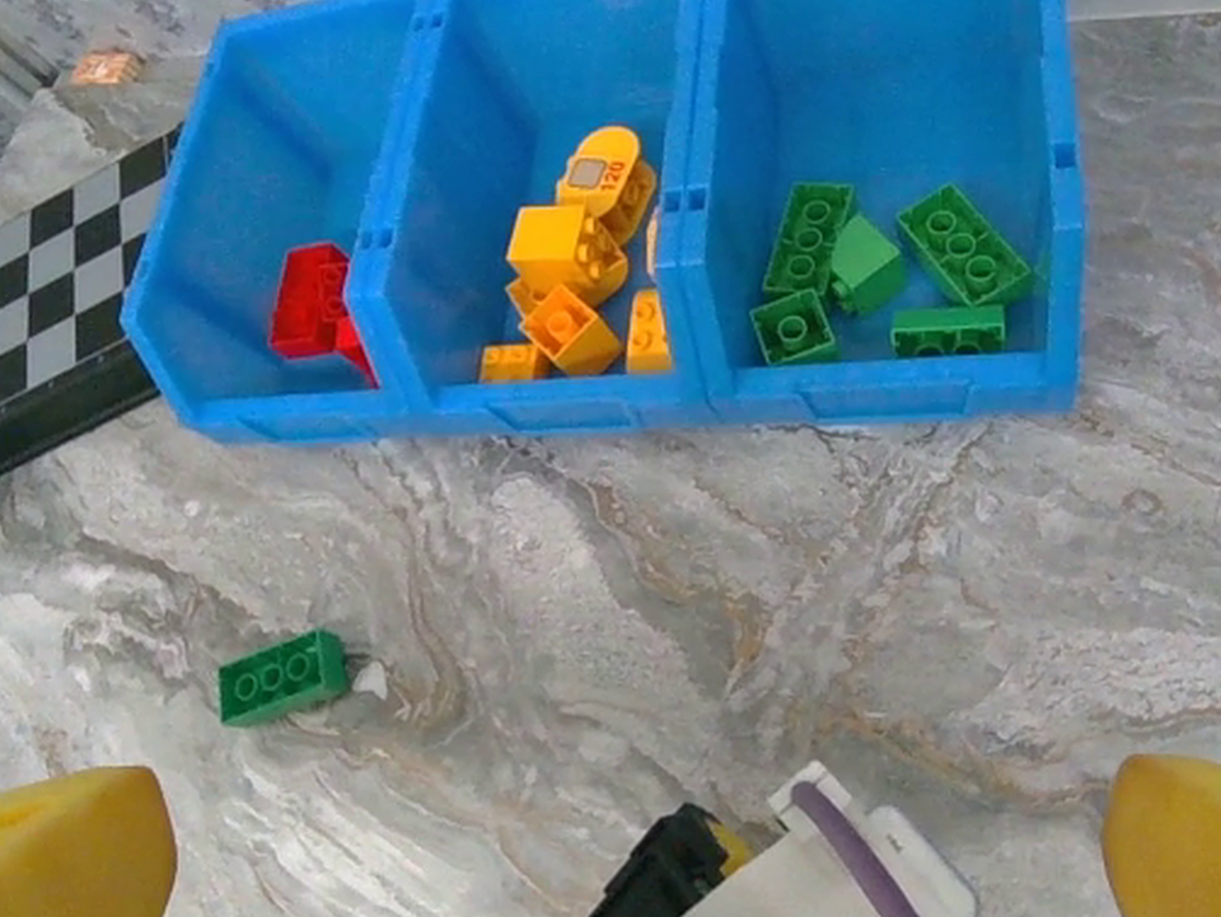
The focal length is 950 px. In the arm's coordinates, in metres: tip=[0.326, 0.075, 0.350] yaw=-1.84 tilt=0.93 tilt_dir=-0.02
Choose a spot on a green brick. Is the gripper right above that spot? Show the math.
Green brick: at (295, 677)
Going straight down, the gripper lands at: (907, 876)
Error right in the picture ≈ -0.288 m
Error up in the picture ≈ 0.098 m
Picture right, in the arm's axes = (cos(yaw), sin(yaw)) = (cos(-1.84), sin(-1.84)) = (-0.266, -0.964)
Picture up, in the arm's axes = (-sin(yaw), cos(yaw)) = (0.964, -0.266)
Move = error right * picture right + error up * picture up = -0.288 * (-0.266, -0.964) + 0.098 * (0.964, -0.266) = (0.171, 0.252) m
Target = tip + move = (0.326, 0.075) + (0.171, 0.252) = (0.497, 0.327) m
Length of the move = sqrt(0.171^2 + 0.252^2) = 0.305 m
Lined up (within 0.02 m)? 0.305 >= 0.02, so no
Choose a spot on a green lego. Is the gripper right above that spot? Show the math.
Green lego: at (964, 254)
Going straight down, the gripper lands at: (907, 876)
Error right in the picture ≈ 0.065 m
Error up in the picture ≈ 0.271 m
Picture right, in the arm's axes = (cos(yaw), sin(yaw)) = (cos(-1.84), sin(-1.84)) = (-0.266, -0.964)
Picture up, in the arm's axes = (-sin(yaw), cos(yaw)) = (0.964, -0.266)
Move = error right * picture right + error up * picture up = 0.065 * (-0.266, -0.964) + 0.271 * (0.964, -0.266) = (0.244, -0.135) m
Target = tip + move = (0.326, 0.075) + (0.244, -0.135) = (0.570, -0.060) m
Length of the move = sqrt(0.244^2 + (-0.135)^2) = 0.279 m
Lined up (within 0.02 m)? 0.279 >= 0.02, so no
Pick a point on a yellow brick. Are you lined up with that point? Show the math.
Yellow brick: at (565, 327)
Going straight down, the gripper lands at: (907, 876)
Error right in the picture ≈ -0.133 m
Error up in the picture ≈ 0.262 m
Picture right, in the arm's axes = (cos(yaw), sin(yaw)) = (cos(-1.84), sin(-1.84)) = (-0.266, -0.964)
Picture up, in the arm's axes = (-sin(yaw), cos(yaw)) = (0.964, -0.266)
Move = error right * picture right + error up * picture up = -0.133 * (-0.266, -0.964) + 0.262 * (0.964, -0.266) = (0.288, 0.059) m
Target = tip + move = (0.326, 0.075) + (0.288, 0.059) = (0.614, 0.134) m
Length of the move = sqrt(0.288^2 + 0.059^2) = 0.294 m
Lined up (within 0.02 m)? 0.294 >= 0.02, so no
